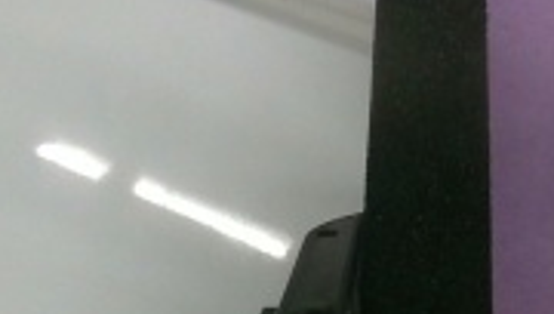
Prompt: What distance is the purple-and-black eraser @ x=481, y=250 from the camera at (millimetres)?
Response: 81 millimetres

Prompt: What distance is the spot at pixel x=93, y=235 from the camera at (millimetres)?
Response: 174 millimetres

Prompt: What distance is the spot at pixel x=35, y=149 from the camera at (millimetres)?
Response: 188 millimetres

Prompt: What distance is the spot at pixel x=176, y=93 from the camera at (millimetres)?
Response: 195 millimetres

Prompt: What distance is the spot at pixel x=87, y=16 from the camera at (millimetres)?
Response: 211 millimetres

Prompt: What distance is the spot at pixel x=60, y=127 from the camera at (millimetres)?
Response: 191 millimetres

Prompt: Give me the range from the camera to the spot at pixel x=512, y=173. Answer in millimetres.
Response: 85 millimetres

Prompt: How far is the spot at pixel x=327, y=192 from me, looking through this camera (millimetres)?
Response: 177 millimetres

